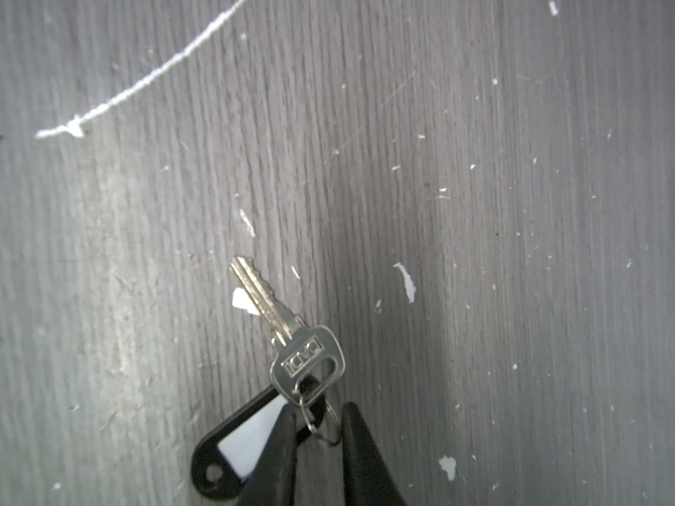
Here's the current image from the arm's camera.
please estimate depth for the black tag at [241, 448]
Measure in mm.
89 mm
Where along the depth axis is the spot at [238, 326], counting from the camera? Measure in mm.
92 mm
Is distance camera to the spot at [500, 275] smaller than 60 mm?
no
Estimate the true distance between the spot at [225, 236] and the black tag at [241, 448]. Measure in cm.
6 cm
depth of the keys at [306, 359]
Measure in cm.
10 cm
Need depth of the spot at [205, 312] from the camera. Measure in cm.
9 cm
